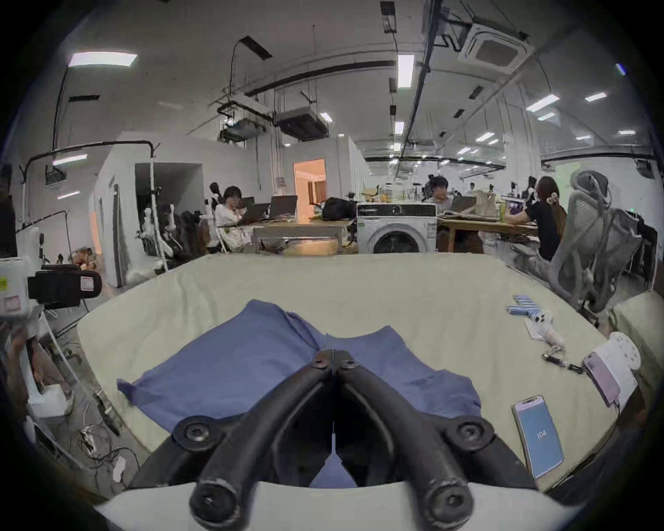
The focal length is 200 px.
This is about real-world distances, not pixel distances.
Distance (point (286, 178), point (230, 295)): 648 centimeters
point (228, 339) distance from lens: 41 centimeters
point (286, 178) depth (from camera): 621 centimeters
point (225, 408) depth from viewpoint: 23 centimeters
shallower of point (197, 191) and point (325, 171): point (197, 191)
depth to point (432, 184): 200 centimeters
